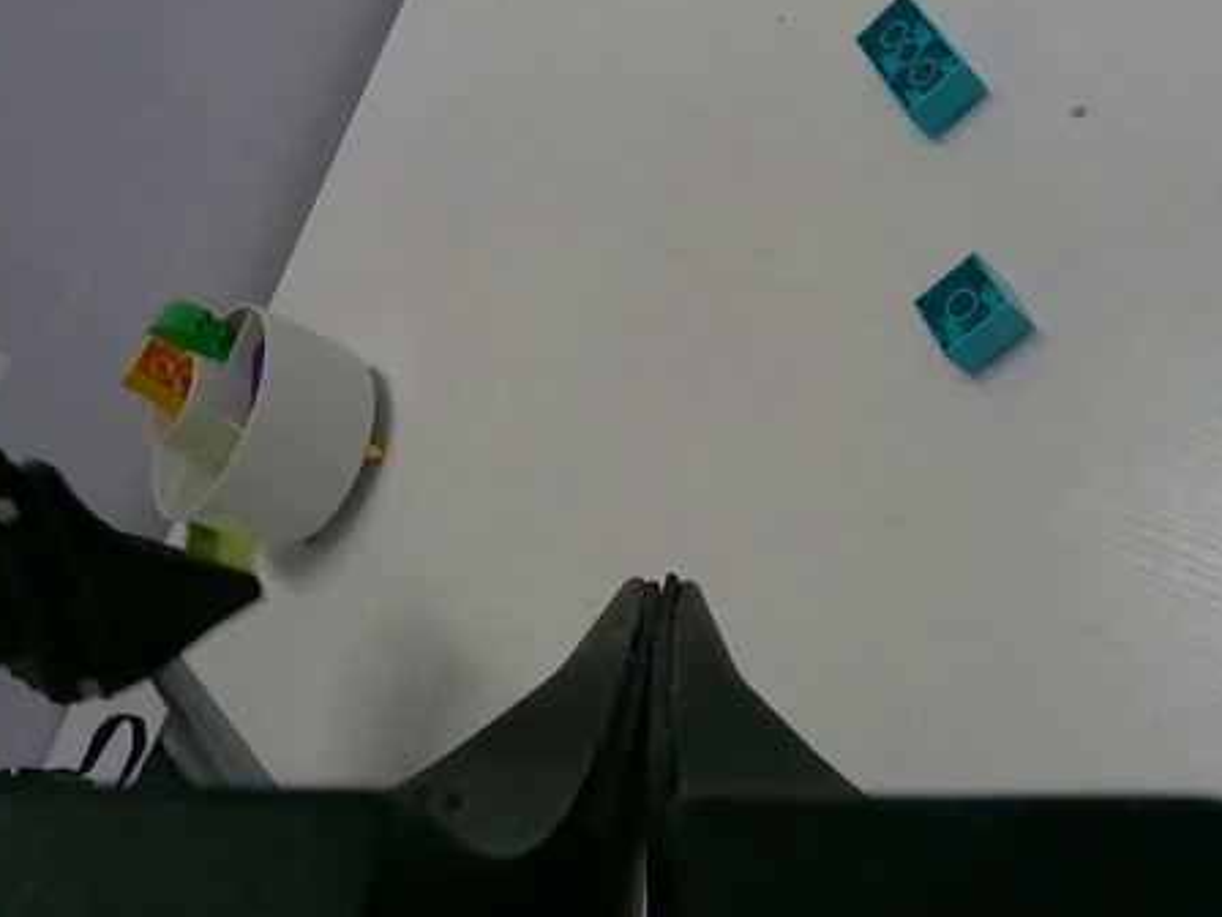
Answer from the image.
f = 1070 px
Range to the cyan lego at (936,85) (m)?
0.454
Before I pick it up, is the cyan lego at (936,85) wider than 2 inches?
no
